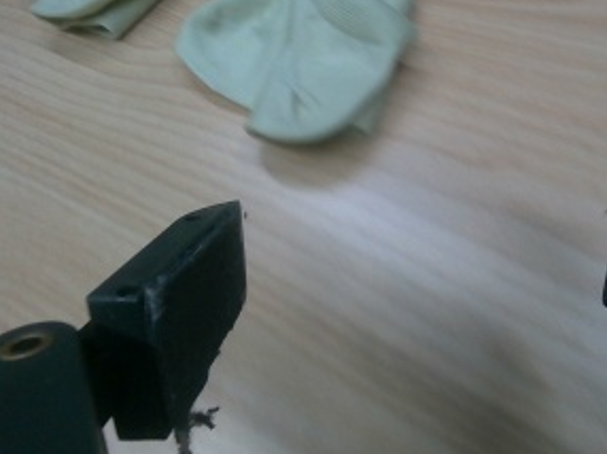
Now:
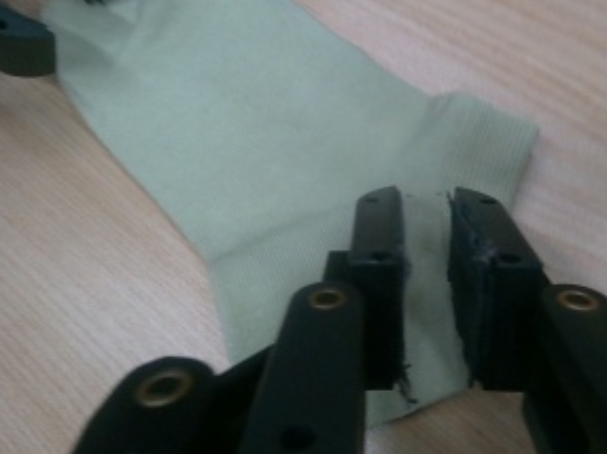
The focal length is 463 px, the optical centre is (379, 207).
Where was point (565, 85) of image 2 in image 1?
[320, 317]
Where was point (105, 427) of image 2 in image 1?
on the gripper
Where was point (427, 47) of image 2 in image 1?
hidden
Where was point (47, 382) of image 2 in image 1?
out of view
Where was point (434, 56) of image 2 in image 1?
hidden
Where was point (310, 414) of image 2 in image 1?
on the gripper
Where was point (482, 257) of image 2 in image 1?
on the gripper
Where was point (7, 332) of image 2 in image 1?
out of view
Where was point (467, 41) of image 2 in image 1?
hidden
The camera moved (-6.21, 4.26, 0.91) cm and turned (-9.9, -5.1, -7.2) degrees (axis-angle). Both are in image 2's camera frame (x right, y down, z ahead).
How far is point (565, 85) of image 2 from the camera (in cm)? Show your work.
Match in image 1: (320, 317)
Lens distortion: small
Without the rotation = (320, 317) rotated by (9.9, 5.1, 7.2) degrees = (354, 229)
Shift in x = 354 - 565 = -211 px
Pixels from centre = 354 - 379 = -25 px
Depth = (focal length · move right - pixels from centre · move ahead) / shift = (463 · (-6.21) - (-25) · 0.91) / (-211) = (-2875.23 - (-22.75)) / (-211) = -2852.48 / (-211) = 13.5 cm
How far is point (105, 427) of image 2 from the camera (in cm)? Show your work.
Match in image 1: it moves with the camera, so can't triangulate
Depth ≈ 5.1 cm
